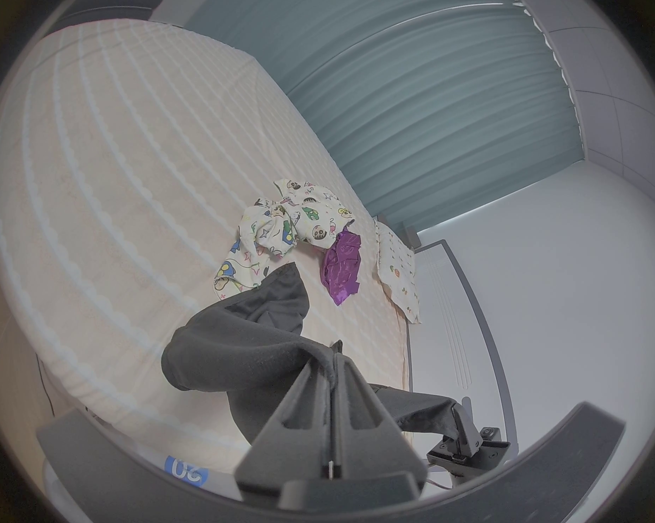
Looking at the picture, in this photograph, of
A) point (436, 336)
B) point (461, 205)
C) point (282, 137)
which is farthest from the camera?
point (461, 205)

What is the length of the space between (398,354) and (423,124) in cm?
161.3

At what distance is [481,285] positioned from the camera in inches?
34.96

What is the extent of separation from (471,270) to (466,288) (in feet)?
0.546

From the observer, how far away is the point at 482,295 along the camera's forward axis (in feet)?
2.760

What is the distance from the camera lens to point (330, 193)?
578mm

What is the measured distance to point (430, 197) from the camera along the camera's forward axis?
1.494m

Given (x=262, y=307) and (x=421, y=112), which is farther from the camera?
(x=421, y=112)

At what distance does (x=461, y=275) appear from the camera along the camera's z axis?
1025 millimetres

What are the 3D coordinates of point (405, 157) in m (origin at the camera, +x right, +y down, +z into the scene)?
(0.645, -0.867, 1.324)

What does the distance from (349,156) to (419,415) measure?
5.442 feet

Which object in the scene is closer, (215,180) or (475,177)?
(215,180)

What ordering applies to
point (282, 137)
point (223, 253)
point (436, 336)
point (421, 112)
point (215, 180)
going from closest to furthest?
point (223, 253), point (215, 180), point (282, 137), point (436, 336), point (421, 112)

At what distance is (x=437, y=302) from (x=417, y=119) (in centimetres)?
136.3

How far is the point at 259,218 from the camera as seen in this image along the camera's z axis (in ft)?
1.034

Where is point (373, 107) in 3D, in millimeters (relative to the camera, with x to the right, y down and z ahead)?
(350, -1196, 1136)

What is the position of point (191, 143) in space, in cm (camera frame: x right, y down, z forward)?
(-28.9, -25.2, 29.2)

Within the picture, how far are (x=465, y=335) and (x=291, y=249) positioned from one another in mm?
928

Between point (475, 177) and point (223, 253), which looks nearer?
point (223, 253)

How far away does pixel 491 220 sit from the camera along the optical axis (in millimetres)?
1179

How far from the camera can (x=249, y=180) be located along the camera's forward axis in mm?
410

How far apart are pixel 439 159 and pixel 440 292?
3.610 ft

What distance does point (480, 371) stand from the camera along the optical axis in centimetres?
57.2
